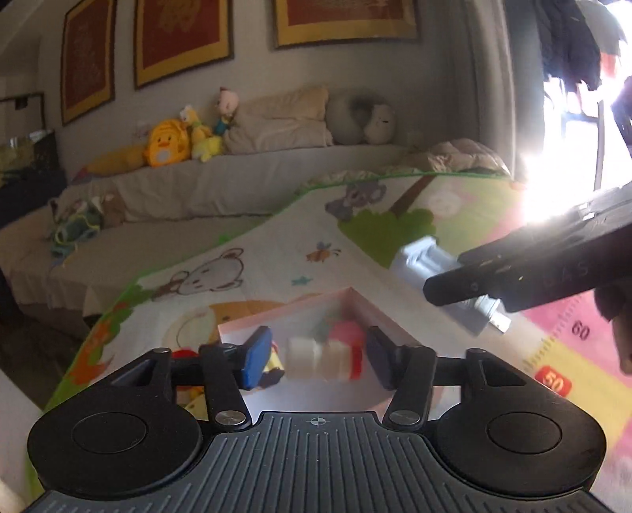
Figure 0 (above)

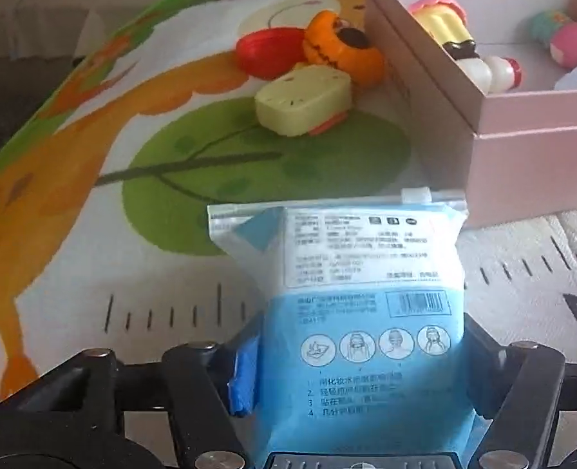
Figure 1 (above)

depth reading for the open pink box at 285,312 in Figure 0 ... 15.1 inches
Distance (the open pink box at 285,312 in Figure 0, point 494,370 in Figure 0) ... 12.7 inches
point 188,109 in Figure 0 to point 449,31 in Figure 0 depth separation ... 21.1 inches
